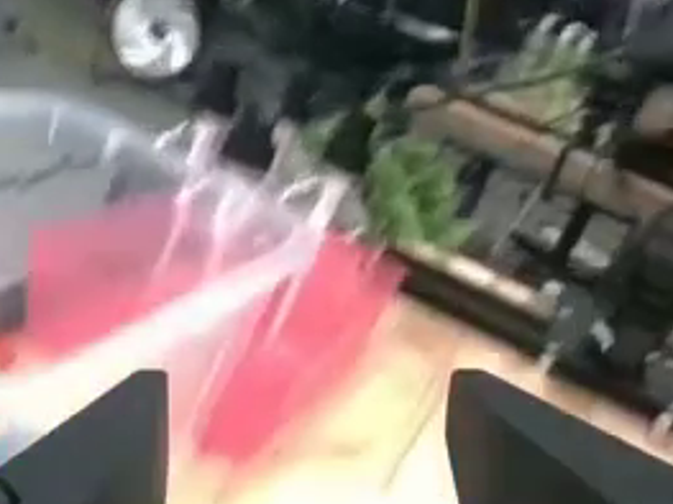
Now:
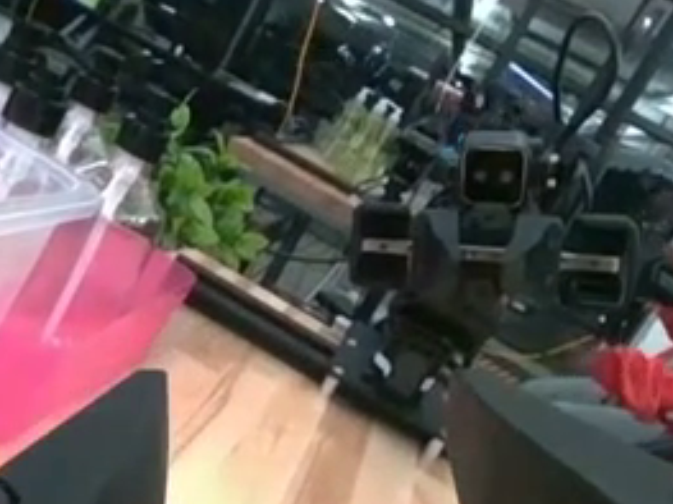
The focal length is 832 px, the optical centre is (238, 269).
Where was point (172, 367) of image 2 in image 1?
[388, 358]
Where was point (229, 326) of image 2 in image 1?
[437, 306]
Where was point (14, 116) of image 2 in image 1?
[229, 159]
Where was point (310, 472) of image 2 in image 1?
hidden
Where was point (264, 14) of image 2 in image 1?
out of view
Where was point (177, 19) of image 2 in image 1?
out of view
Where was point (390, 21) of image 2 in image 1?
out of view
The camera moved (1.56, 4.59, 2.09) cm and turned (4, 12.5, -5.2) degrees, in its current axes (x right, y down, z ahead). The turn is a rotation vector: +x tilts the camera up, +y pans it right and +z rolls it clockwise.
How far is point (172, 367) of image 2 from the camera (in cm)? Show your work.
Match in image 1: (388, 358)
Lens distortion: small
Corrected for the turn = (388, 358) rotated by (-4, -12.5, 5.2) degrees = (194, 421)
Disparity in y = 421 - 367 = 54 px
Pixels from centre = 421 - 269 = 152 px
Depth = (focal length * move down - pixels from centre * move ahead) / disparity = (832 * 4.59 - 152 * 2.09) / 54 = (3818.88 - 317.68) / 54 = 3501.2 / 54 = 64.8 cm
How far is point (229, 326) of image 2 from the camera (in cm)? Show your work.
Match in image 1: (437, 306)
Lens distortion: small
Corrected for the turn = (437, 306) rotated by (-4, -12.5, 5.2) degrees = (246, 372)
Disparity in y = 372 - 326 = 46 px
Pixels from centre = 372 - 269 = 103 px
Depth = (focal length * move down - pixels from centre * move ahead) / disparity = (832 * 4.59 - 103 * 2.09) / 46 = (3818.88 - 215.27) / 46 = 3603.61 / 46 = 78.3 cm
